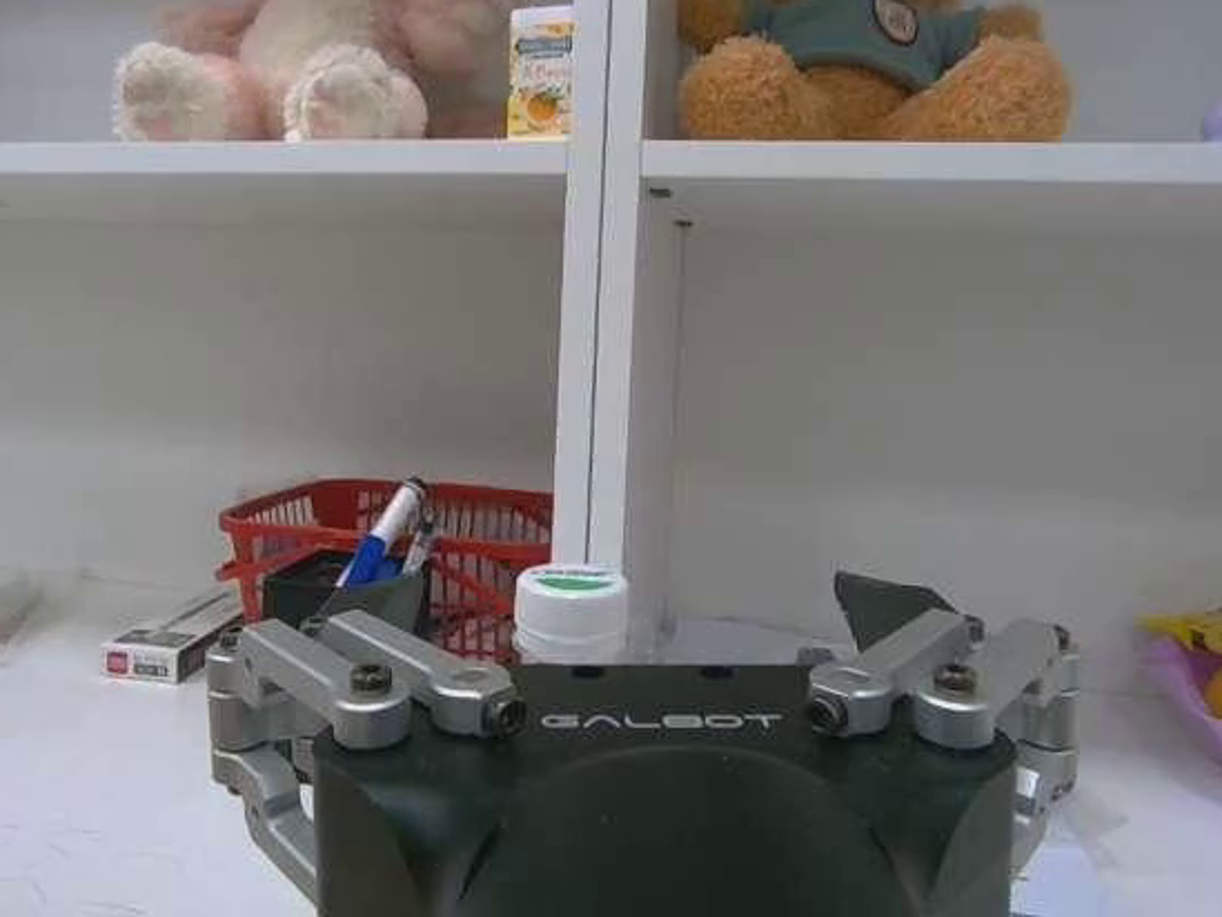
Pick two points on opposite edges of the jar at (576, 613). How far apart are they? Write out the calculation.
Physical size ~ 3.1 cm
Edges: (515, 613), (626, 613)
Apparent size = 626 - 515 = 111 px
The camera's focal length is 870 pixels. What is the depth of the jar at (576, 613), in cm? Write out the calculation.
Depth = focal length * physical size / apparent size = 870 * 3.1 / 111 = 24.3 cm
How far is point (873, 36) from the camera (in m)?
0.521
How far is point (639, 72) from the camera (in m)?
0.440
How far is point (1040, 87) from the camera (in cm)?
43.4
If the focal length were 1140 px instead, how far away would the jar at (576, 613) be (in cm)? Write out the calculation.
Depth = focal length * physical size / apparent size = 1140 * 3.1 / 111 = 31.8 cm
